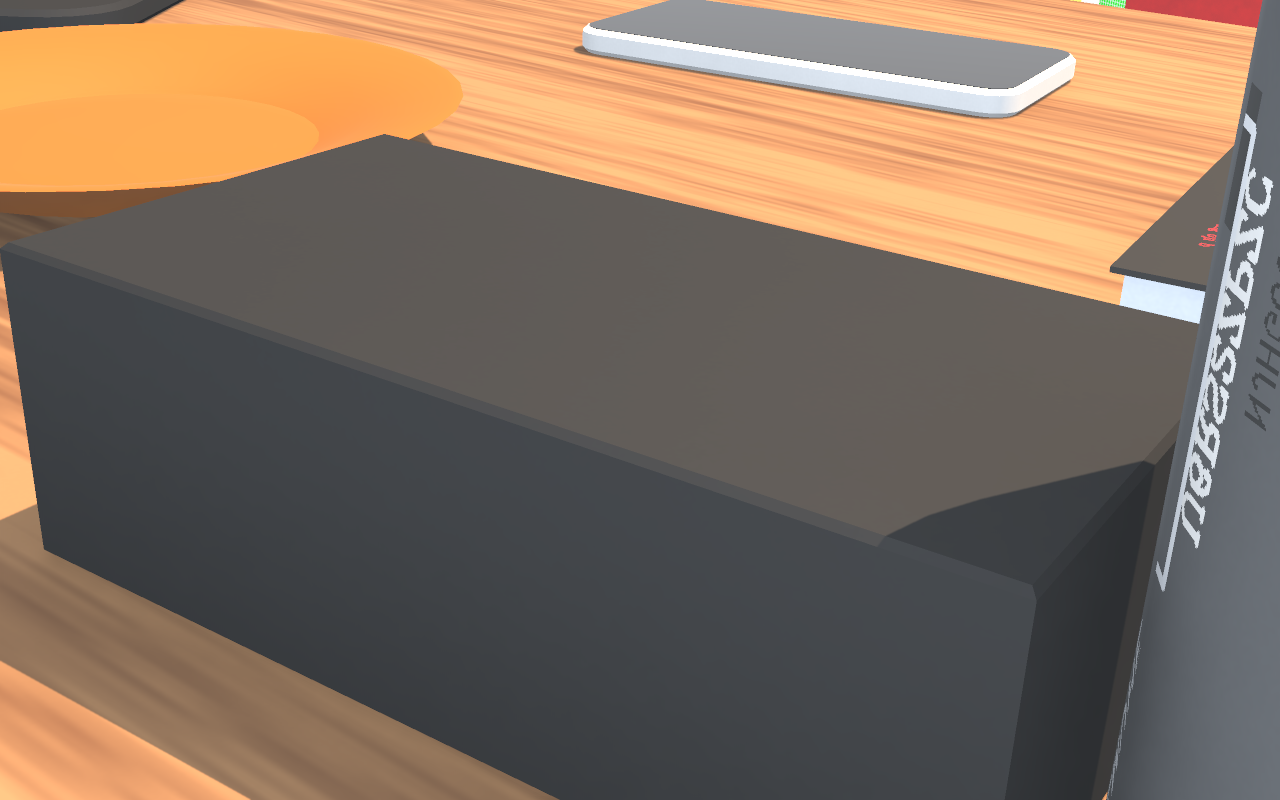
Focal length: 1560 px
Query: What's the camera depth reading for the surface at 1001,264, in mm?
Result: 329 millimeters
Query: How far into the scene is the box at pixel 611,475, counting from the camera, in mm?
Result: 145 millimeters
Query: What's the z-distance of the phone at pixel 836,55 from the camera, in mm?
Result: 474 millimeters
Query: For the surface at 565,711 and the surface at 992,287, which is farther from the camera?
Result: The surface at 992,287
